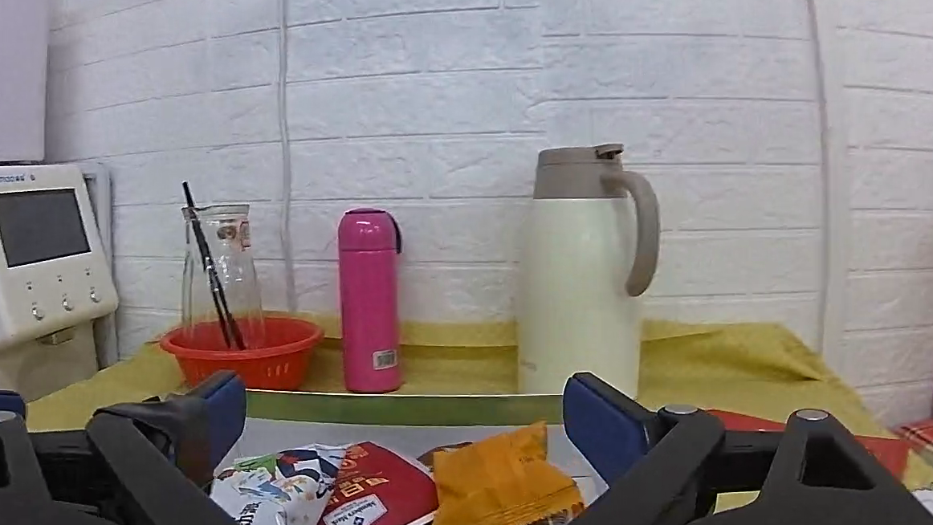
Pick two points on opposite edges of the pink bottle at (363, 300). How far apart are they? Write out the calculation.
Real size ~ 6.1 cm
Opposite edges: (341, 300), (397, 300)
Apparent size = 397 - 341 = 56 px
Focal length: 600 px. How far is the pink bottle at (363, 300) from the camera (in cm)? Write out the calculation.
Depth = focal length * real size / apparent size = 600 * 6.1 / 56 = 65.4 cm
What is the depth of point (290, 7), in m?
0.730
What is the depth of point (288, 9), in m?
0.731
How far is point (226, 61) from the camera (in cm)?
75.5
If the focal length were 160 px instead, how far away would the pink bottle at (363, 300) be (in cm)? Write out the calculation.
Depth = focal length * real size / apparent size = 160 * 6.1 / 56 = 17.4 cm
